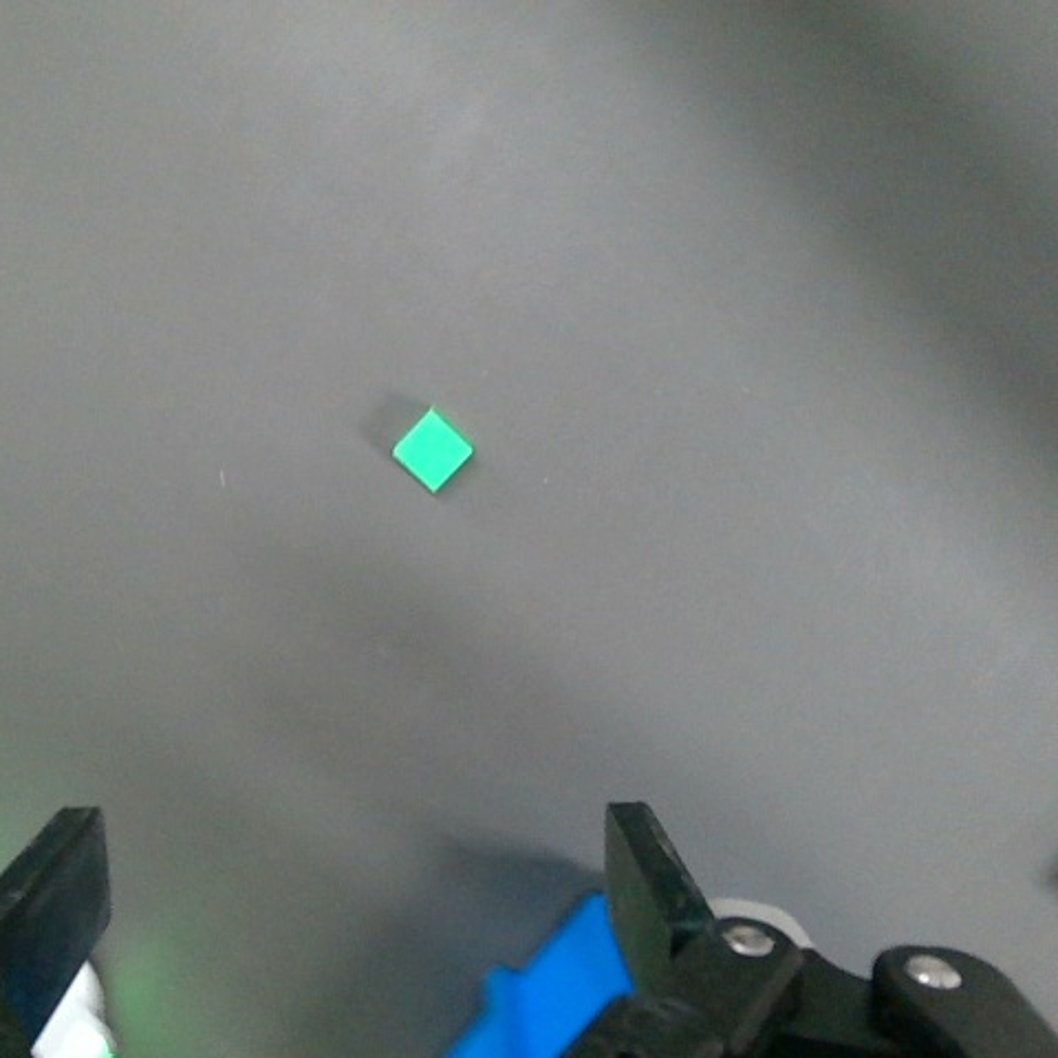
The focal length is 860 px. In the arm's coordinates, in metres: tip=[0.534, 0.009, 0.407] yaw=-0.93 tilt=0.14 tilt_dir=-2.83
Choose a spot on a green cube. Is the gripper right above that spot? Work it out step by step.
Green cube: pixel (433, 450)
Going straight down, the gripper lands at: (424, 498)
Gap right in the image ≈ 0.007 m
Gap up in the image ≈ 0.032 m
Image right, in the arm's axes = (cos(yaw), sin(yaw)) = (cos(-0.93), sin(-0.93)) = (0.598, -0.802)
Image up, in the arm's axes = (-sin(yaw), cos(yaw)) = (0.802, 0.598)
Move = gap right · image right + gap up · image up = 0.007 · (0.598, -0.802) + 0.032 · (0.802, 0.598) = (0.030, 0.014) m
Target = tip + move = (0.534, 0.009) + (0.030, 0.014) = (0.564, 0.023) m
Distance to move = √(0.030² + 0.014²) = 0.033 m
Lined up (within 0.02 m)? 0.033 ≥ 0.02, so no
